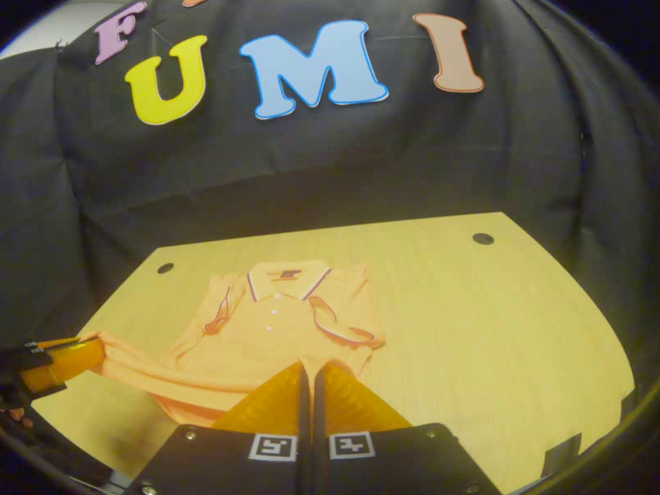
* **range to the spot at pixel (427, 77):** 50.5 centimetres
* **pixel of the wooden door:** not in view
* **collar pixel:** (283, 279)
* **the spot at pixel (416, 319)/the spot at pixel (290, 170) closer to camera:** the spot at pixel (416, 319)
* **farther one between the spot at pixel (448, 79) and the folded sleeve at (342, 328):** the spot at pixel (448, 79)
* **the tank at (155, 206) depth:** not in view
